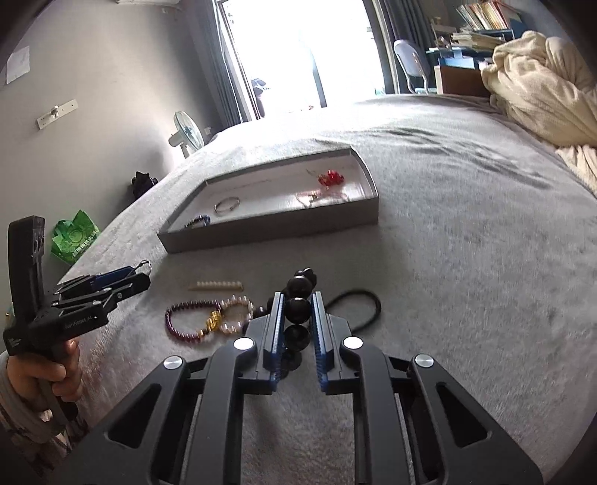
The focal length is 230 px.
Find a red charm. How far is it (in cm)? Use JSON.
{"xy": [332, 177], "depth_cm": 33.8}
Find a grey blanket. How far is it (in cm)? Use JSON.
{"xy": [480, 256], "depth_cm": 17.3}
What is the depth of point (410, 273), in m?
0.185
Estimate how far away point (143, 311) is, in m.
0.210
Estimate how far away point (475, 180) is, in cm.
27.4
